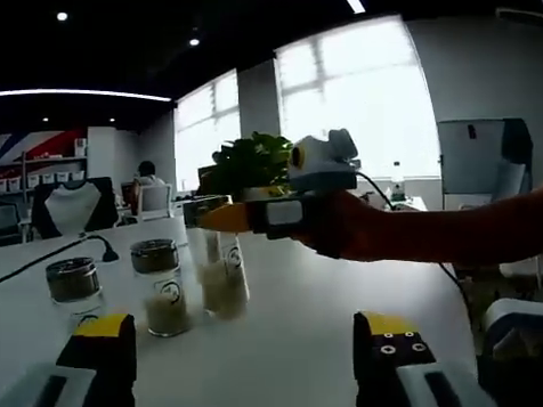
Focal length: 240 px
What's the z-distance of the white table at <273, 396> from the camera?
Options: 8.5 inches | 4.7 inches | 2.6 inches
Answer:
4.7 inches
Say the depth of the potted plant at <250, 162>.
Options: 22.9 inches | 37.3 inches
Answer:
37.3 inches
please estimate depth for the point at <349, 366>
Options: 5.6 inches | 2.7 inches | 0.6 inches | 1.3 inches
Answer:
5.6 inches
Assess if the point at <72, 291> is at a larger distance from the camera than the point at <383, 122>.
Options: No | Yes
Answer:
No
